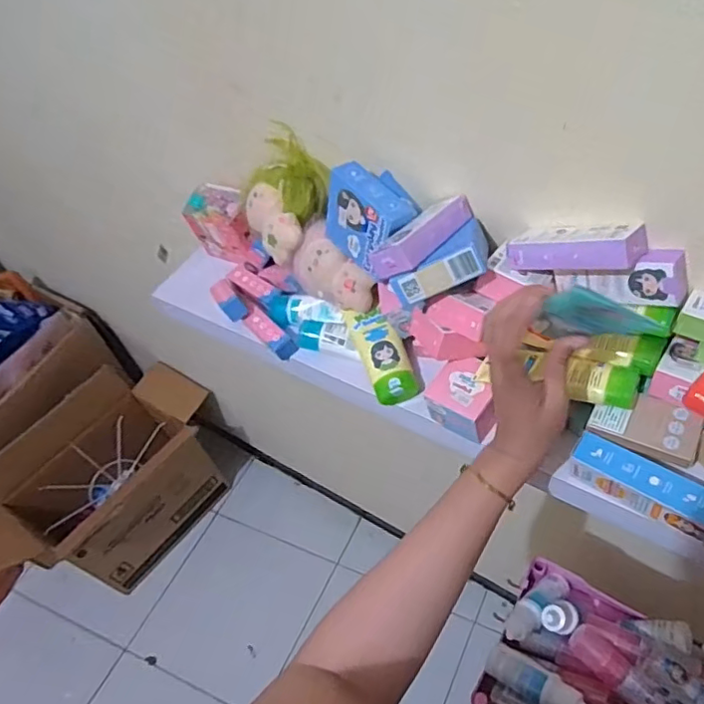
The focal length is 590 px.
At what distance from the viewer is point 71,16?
1.395m

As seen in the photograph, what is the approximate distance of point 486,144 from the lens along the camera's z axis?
23.25 inches

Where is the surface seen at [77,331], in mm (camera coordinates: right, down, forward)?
(-625, -41, 1508)

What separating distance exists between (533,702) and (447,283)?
16.72 inches

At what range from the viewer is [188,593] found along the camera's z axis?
160.3cm

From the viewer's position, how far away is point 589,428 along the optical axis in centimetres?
49.0

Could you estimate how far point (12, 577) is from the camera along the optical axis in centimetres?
163.2

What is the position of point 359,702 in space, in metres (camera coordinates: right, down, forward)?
(0.008, 0.237, 0.384)

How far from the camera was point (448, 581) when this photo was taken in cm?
44.5

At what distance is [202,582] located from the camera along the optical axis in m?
1.620

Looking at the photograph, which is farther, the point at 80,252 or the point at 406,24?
the point at 80,252

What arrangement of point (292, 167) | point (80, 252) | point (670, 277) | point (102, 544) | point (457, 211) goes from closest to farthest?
point (670, 277) → point (457, 211) → point (292, 167) → point (102, 544) → point (80, 252)

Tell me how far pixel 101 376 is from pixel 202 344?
25.3 cm

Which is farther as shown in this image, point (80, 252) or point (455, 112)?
point (80, 252)

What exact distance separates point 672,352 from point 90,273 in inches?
59.76

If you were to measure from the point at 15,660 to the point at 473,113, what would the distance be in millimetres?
1641

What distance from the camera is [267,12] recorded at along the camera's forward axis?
1.429 meters

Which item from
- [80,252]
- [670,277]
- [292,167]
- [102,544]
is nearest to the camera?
[670,277]

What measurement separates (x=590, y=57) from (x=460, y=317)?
265 millimetres

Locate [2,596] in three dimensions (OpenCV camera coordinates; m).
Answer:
(-0.853, 0.623, 1.589)

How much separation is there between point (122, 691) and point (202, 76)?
4.844 feet

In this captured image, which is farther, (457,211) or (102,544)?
(102,544)

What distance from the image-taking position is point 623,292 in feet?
1.585
